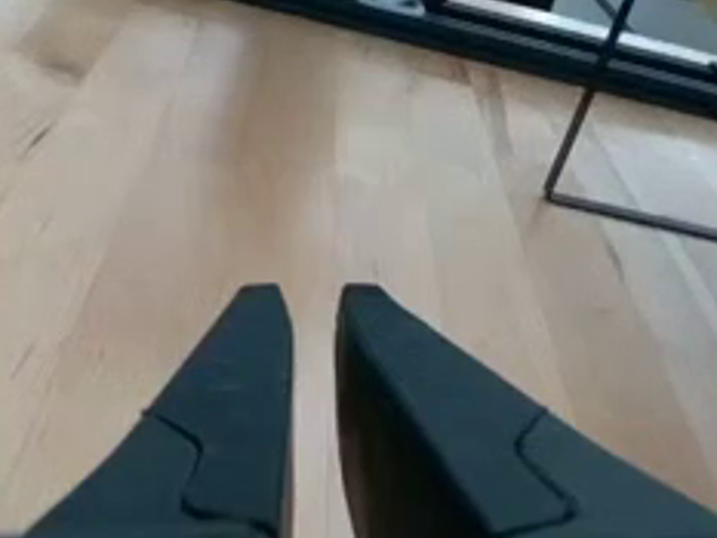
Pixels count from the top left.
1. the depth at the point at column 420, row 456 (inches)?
Maybe 3.0 inches.
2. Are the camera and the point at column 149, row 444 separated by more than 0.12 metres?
nope
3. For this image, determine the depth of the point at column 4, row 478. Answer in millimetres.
Around 284 millimetres.
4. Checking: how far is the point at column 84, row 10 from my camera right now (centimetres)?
62.1 centimetres.
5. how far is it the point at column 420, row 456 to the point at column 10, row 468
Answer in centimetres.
approx 24.0 centimetres
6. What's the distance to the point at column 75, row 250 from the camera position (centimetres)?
It's 39.0 centimetres away.
